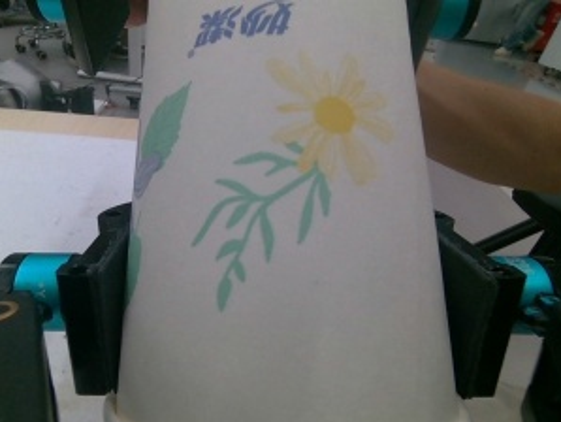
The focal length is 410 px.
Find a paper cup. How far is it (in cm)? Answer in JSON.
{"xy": [287, 341], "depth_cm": 6.5}
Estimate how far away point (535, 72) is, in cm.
452.7
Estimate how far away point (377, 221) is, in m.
0.07
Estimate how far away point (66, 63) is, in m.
2.69
